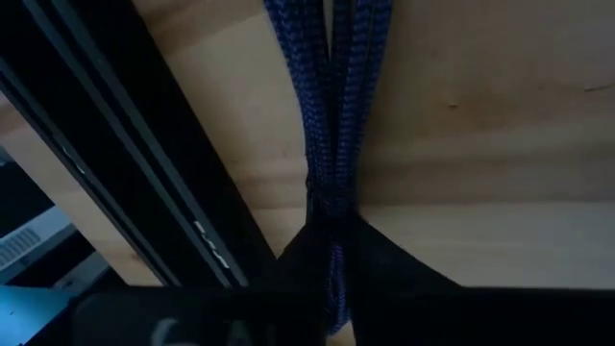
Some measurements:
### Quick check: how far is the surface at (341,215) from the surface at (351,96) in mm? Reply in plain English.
As the crow flies, the surface at (341,215) to the surface at (351,96) is 37 mm.

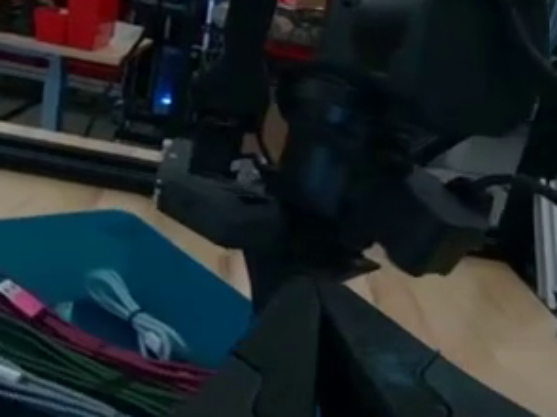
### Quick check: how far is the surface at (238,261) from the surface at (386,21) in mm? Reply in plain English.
As the crow flies, the surface at (238,261) to the surface at (386,21) is 370 mm.

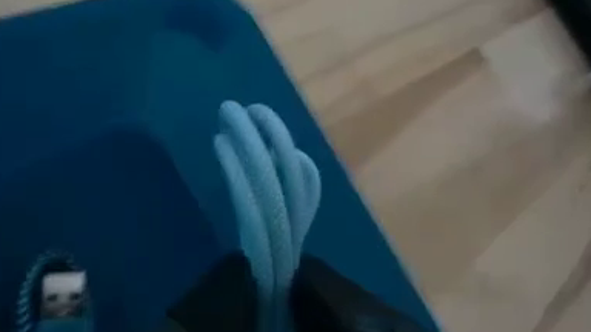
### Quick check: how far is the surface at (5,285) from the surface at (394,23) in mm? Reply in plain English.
As the crow flies, the surface at (5,285) to the surface at (394,23) is 239 mm.

